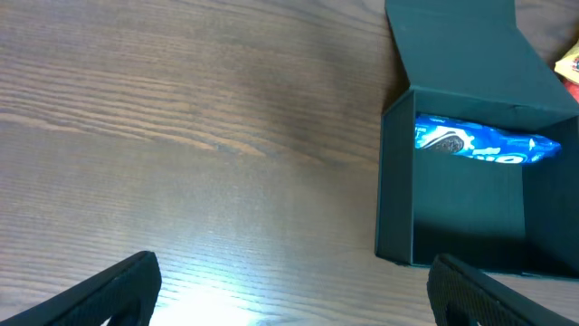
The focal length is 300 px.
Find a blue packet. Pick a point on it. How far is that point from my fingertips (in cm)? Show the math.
Where the fingertips would meet: pixel (288, 267), depth ≈ 9.5 cm
Blue packet: pixel (445, 135), depth ≈ 33.5 cm
Forward = object depth - fingertip depth = 33.5 - 9.5 = 24.0 cm
Right of the fingertips ≈ 17.8 cm
Down from the fingertips ≈ -6.6 cm
Total distance = √(forward² + right² + down²) = √(24.0² + 17.8² + (-6.6)²) = 30.6 cm
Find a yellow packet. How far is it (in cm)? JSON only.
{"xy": [565, 66], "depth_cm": 39.2}
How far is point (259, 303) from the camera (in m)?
0.33
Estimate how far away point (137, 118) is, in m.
0.36
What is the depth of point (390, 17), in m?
0.40
